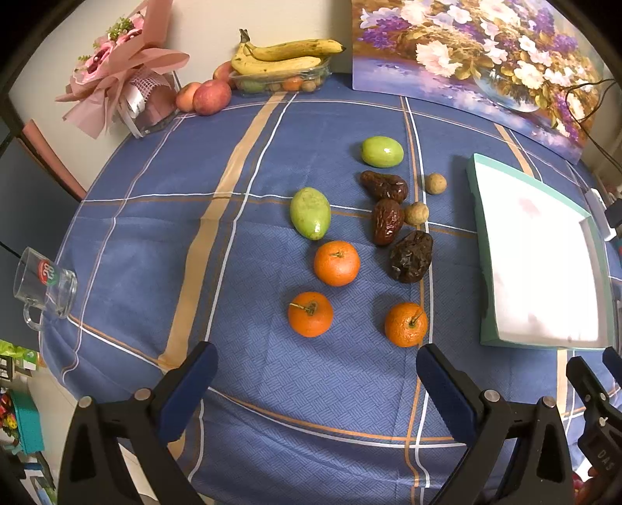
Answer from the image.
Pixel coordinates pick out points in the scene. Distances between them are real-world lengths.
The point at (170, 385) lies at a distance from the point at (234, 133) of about 0.357 m.
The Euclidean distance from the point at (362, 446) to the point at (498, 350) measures 0.154 m.
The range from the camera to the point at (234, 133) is 0.306 m.
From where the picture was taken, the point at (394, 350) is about 0.183 m away.
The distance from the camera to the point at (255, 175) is 0.265 m.
